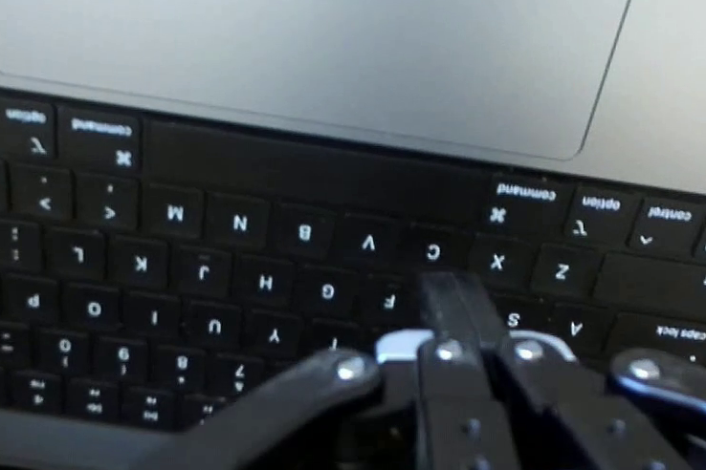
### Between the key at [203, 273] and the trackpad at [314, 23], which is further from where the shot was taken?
the key

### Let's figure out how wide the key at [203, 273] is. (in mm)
roughly 17 millimeters

